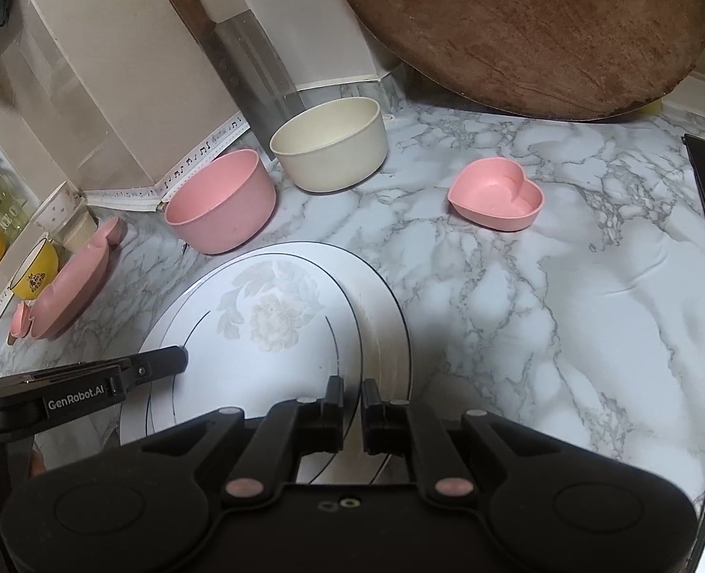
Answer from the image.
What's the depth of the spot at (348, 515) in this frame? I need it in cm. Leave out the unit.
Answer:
4.9
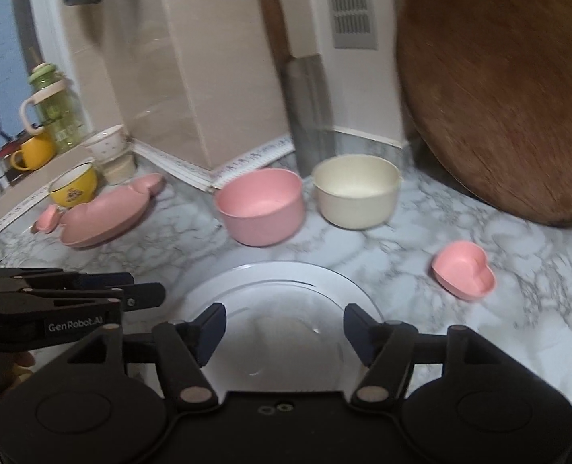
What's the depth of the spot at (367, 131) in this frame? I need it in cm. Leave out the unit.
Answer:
46.0
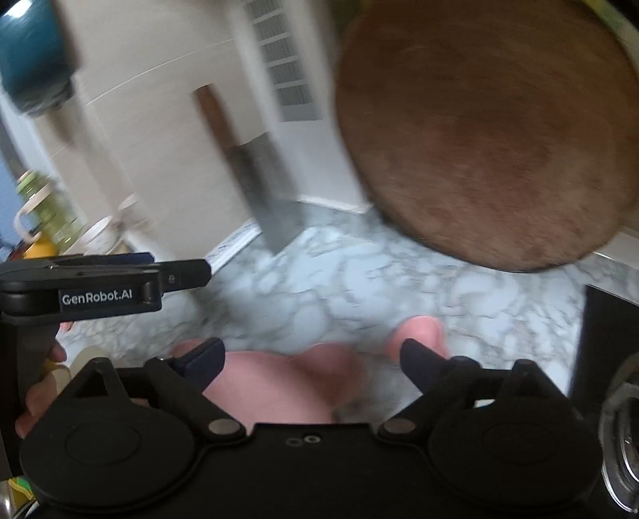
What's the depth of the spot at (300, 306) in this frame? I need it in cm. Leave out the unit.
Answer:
41.5
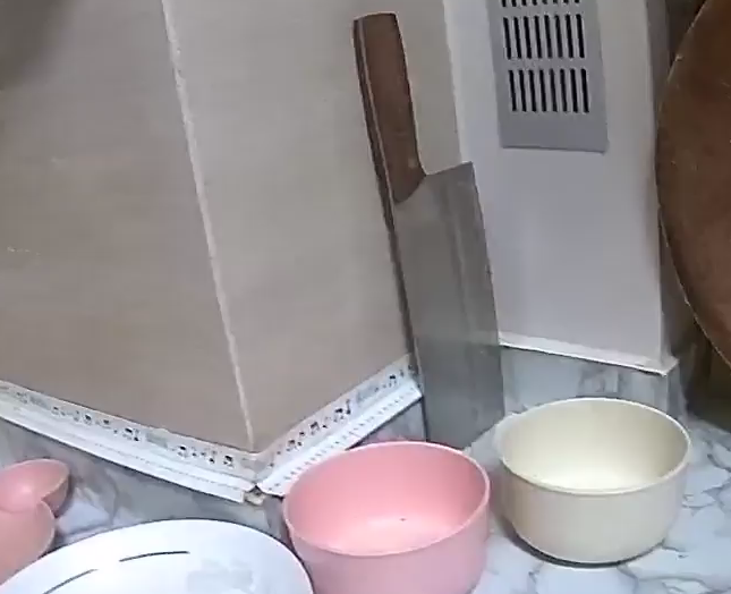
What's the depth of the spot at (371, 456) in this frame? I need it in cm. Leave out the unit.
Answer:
49.0
